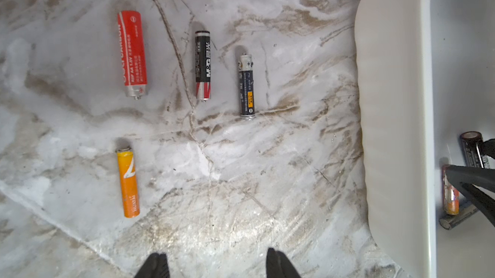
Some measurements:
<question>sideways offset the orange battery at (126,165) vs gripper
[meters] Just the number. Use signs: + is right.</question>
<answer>-0.06</answer>
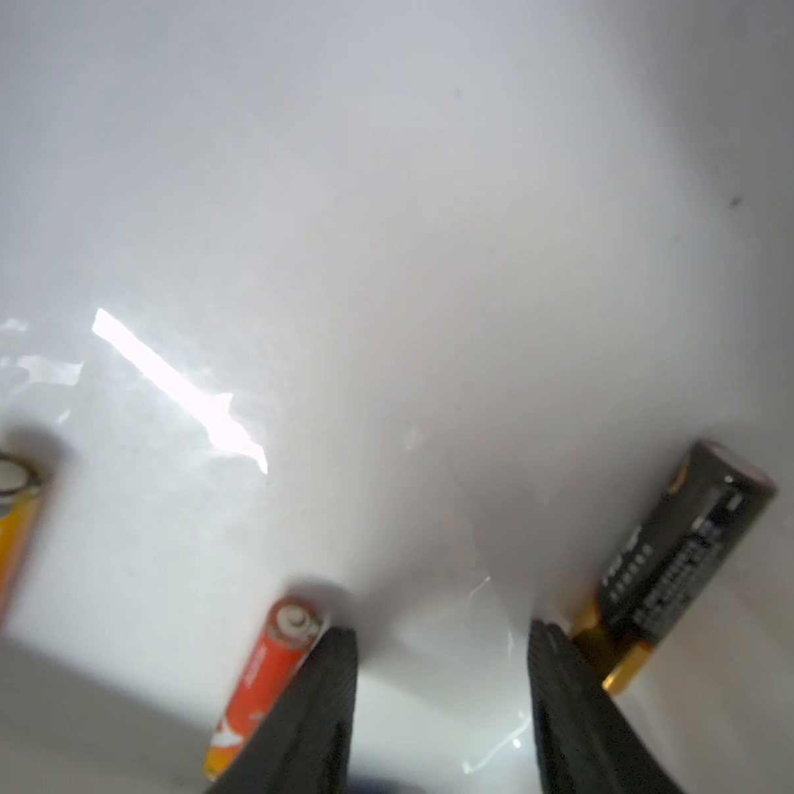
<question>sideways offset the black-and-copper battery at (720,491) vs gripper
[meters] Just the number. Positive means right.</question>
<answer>0.05</answer>
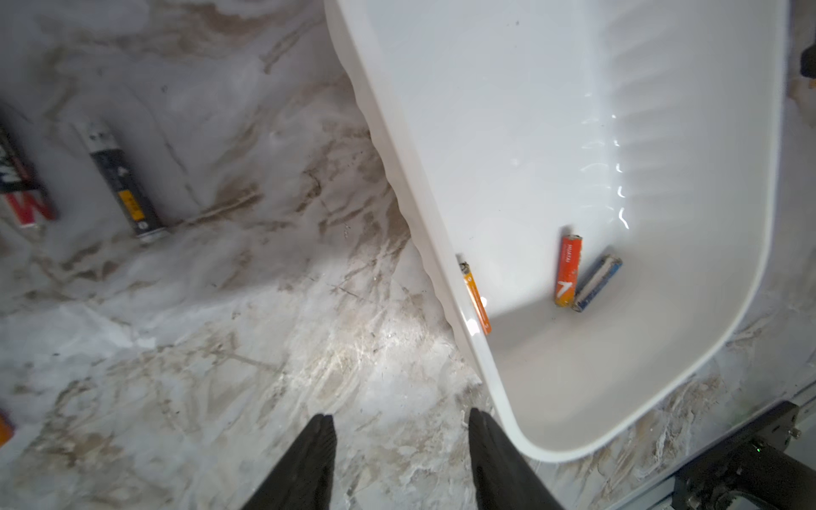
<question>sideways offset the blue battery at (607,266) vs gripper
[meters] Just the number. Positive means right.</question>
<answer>0.13</answer>
